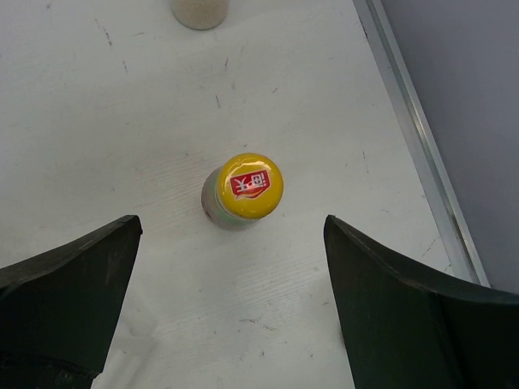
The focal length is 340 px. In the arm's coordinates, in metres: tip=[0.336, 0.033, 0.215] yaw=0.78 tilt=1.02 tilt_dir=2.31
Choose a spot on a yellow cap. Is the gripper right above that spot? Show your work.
Yellow cap: pixel (249, 185)
Going straight down, the gripper lands at: (225, 229)
Gap right in the picture ~ 0.009 m
Gap up in the picture ~ 0.019 m
Picture right, in the arm's axes = (cos(yaw), sin(yaw)) = (cos(0.78), sin(0.78)) = (0.711, 0.703)
Picture up, in the arm's axes = (-sin(yaw), cos(yaw)) = (-0.703, 0.711)
Move = gap right * picture right + gap up * picture up = 0.009 * (0.711, 0.703) + 0.019 * (-0.703, 0.711) = (-0.007, 0.020) m
Target = tip + move = (0.336, 0.033) + (-0.007, 0.020) = (0.329, 0.053) m
Distance to move = sqrt((-0.007)**2 + 0.020**2) = 0.021 m
Lined up (within 0.02 m)? 0.021 >= 0.02, so no
